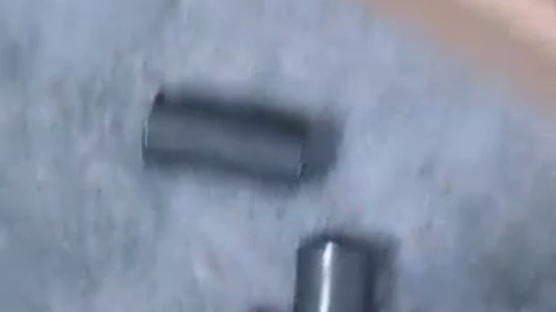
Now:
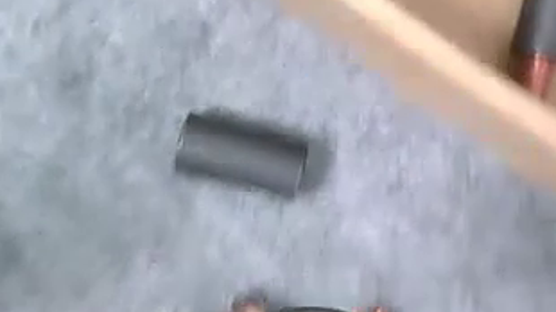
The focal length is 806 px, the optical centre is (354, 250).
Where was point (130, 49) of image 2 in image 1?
[82, 16]
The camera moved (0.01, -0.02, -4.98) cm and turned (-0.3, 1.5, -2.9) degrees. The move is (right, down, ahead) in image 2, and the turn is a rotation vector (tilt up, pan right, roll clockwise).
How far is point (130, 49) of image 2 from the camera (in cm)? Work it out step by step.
In image 1: (82, 16)
Lens distortion: small
Corrected for the turn = (82, 16) rotated by (0.3, -1.5, 2.9) degrees = (70, -5)
Disparity in x = 70 - 130 = -60 px
Pixels from centre = 70 - 354 = -284 px
Depth = (focal length * move right - pixels from centre * move ahead) / disparity = (806 * 0.01 - (-284) * (-4.98)) / (-60) = (8.06 - 1414.32) / (-60) = -1406.26 / (-60) = 23.4 cm
